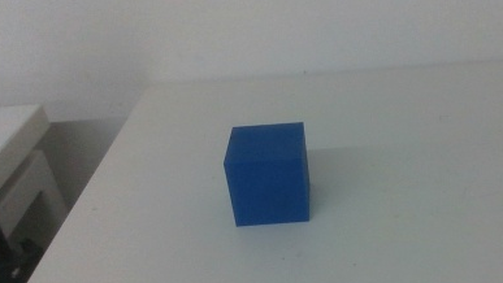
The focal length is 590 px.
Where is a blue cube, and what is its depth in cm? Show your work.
Pixel: (268, 173)
Endpoints: (263, 124), (270, 224)
Apparent size = √((270 − 263)² + (224 − 124)²) = 100 px
Real size ≈ 6.9 cm
Distance = focal length × real size ÷ apparent size = 590 × 6.9 ÷ 100 = 40.7 cm
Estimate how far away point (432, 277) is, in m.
0.343
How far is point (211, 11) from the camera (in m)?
0.571
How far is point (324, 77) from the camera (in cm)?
61.8
